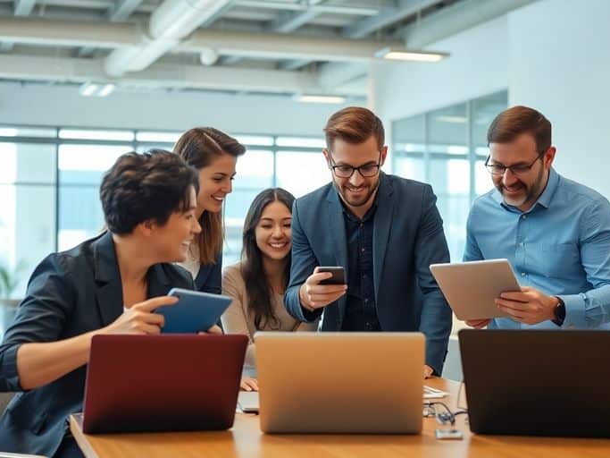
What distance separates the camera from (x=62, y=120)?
14773 mm

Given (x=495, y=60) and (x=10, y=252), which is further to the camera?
(x=10, y=252)

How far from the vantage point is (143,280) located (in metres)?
2.94

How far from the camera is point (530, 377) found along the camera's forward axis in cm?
231

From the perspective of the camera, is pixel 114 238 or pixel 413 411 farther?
pixel 114 238

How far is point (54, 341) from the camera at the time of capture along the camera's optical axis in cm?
270

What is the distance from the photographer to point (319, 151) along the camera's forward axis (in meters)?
16.3

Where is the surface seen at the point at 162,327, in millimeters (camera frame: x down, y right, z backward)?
(236, -339, -2490)

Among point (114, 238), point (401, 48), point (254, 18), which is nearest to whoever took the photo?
point (114, 238)

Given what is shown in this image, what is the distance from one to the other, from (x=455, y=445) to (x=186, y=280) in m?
1.07

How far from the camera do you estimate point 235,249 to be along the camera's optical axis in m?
16.3

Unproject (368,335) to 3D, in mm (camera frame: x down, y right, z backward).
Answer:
(239, 143, -2332)

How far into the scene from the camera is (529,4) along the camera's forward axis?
29.8 ft

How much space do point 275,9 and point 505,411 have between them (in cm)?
952

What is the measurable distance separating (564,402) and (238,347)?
0.75 metres

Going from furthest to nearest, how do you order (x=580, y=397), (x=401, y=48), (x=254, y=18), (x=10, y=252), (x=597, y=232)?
(x=10, y=252)
(x=254, y=18)
(x=401, y=48)
(x=597, y=232)
(x=580, y=397)

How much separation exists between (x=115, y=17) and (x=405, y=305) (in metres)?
8.33

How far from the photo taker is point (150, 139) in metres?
15.3

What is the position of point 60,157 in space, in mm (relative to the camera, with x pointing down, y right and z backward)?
(-1009, -3474, -14876)

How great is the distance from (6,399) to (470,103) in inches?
326

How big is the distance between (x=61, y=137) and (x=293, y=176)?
3567 millimetres

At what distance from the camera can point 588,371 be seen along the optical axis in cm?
227

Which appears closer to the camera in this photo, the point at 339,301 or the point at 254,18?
the point at 339,301
